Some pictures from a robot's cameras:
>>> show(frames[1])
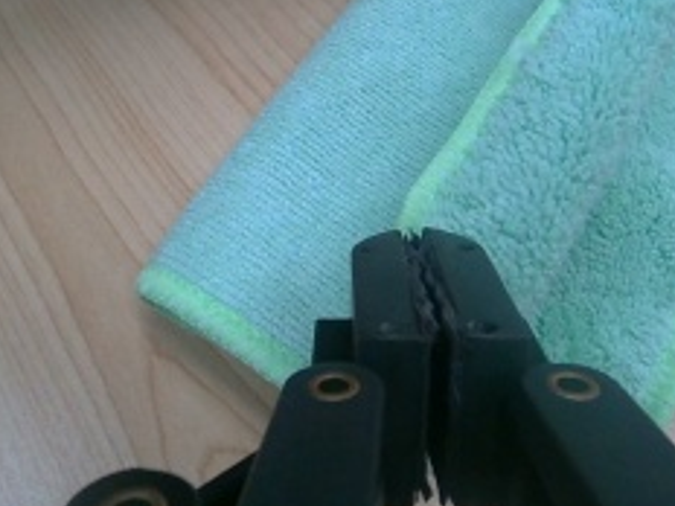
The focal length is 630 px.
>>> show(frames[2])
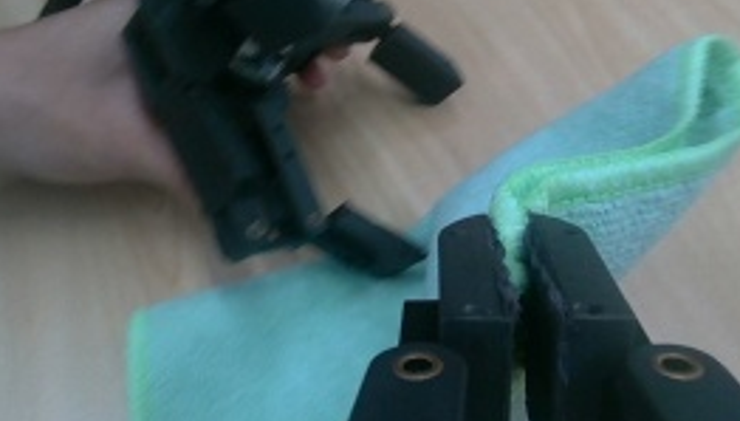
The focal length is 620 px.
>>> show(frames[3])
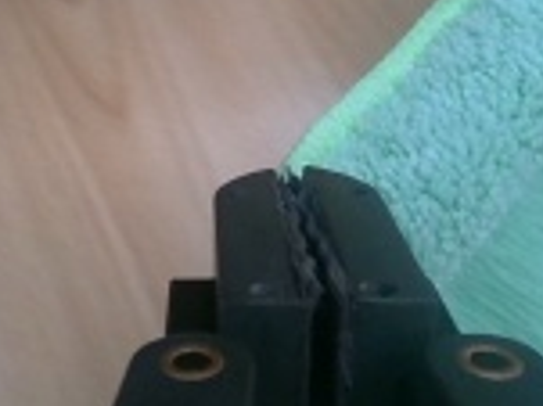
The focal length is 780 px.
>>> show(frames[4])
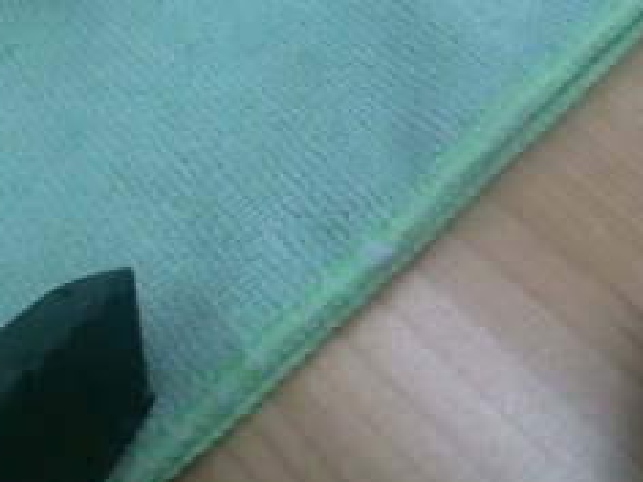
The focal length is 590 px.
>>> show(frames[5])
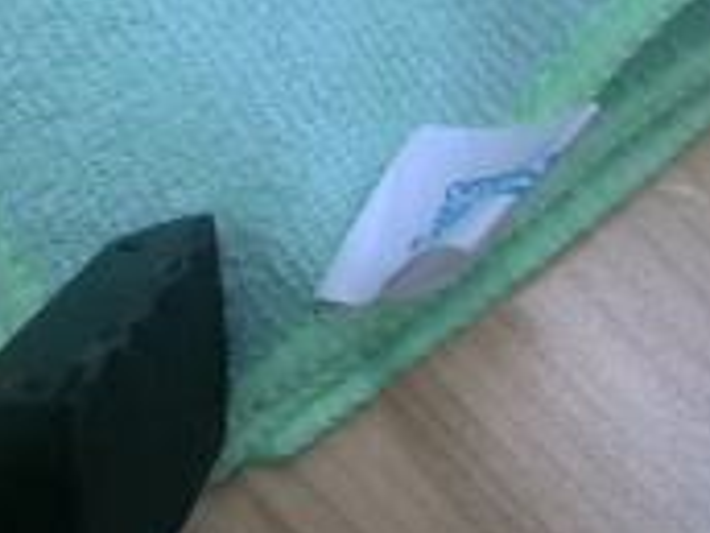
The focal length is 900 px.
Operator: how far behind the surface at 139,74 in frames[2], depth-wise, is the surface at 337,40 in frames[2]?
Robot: 3.8 centimeters.
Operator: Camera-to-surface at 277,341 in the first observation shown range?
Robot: 13.0 centimeters.
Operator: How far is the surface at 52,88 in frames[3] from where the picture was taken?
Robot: 20.0 centimeters.
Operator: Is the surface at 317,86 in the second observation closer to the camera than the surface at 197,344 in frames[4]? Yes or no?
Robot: No.
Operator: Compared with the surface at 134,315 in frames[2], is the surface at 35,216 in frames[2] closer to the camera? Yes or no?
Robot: No.
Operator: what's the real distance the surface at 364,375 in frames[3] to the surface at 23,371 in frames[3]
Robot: 11.1 centimeters.
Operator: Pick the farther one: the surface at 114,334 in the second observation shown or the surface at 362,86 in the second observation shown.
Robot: The surface at 362,86 in the second observation shown.
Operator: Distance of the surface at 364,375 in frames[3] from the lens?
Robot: 7.7 centimeters.
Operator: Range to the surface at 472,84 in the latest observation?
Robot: 10.6 centimeters.
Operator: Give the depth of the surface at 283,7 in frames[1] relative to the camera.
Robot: 20.1 centimeters.
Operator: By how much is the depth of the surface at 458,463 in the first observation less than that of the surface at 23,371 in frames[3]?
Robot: 9.0 centimeters.
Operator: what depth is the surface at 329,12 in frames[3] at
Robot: 21.3 centimeters.
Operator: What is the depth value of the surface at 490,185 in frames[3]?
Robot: 18.0 centimeters.
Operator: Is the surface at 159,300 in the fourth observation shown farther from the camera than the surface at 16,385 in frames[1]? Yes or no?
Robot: No.
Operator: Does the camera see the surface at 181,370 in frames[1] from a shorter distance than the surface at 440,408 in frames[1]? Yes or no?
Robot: No.
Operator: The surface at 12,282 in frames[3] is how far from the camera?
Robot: 17.6 centimeters.
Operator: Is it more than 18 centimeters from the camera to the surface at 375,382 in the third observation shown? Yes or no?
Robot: No.
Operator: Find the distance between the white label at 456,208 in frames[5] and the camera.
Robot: 10.2 centimeters.
